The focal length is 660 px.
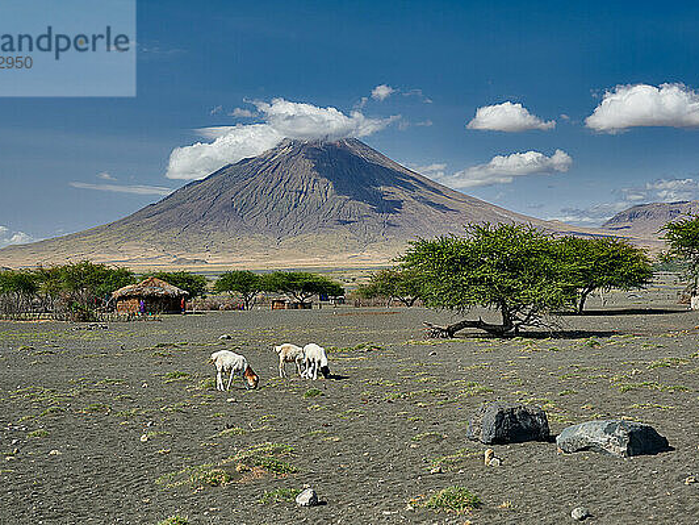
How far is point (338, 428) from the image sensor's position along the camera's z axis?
12170 mm

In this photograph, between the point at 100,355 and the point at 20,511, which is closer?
the point at 20,511

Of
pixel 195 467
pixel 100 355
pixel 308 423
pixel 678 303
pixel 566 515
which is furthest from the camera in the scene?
pixel 678 303

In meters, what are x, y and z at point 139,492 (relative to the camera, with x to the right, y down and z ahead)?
(-2.77, 3.04, 8.68)

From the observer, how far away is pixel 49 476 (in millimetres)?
9383

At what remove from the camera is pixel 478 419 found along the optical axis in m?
10.9

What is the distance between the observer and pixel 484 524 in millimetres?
7145

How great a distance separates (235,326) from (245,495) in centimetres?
3654

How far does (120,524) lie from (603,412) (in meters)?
9.00

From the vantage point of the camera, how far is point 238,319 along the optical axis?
181 ft

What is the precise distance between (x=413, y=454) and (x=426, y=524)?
2.99 metres

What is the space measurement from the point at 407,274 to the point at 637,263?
85.6ft

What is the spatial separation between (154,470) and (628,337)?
81.4ft

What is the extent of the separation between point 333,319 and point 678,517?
151 ft

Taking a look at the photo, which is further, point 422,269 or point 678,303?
point 678,303

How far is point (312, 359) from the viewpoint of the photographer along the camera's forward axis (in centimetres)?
1807

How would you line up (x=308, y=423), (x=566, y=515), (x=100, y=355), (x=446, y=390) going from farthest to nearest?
(x=100, y=355) → (x=446, y=390) → (x=308, y=423) → (x=566, y=515)

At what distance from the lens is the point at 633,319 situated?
44.3 meters

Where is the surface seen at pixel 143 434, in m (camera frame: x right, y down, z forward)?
(-3.69, 3.09, 11.78)

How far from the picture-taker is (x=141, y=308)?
6074cm

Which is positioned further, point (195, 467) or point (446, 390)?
point (446, 390)

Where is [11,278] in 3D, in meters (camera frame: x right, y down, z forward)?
(-37.01, 1.73, 71.50)

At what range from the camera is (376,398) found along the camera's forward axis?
15.1m
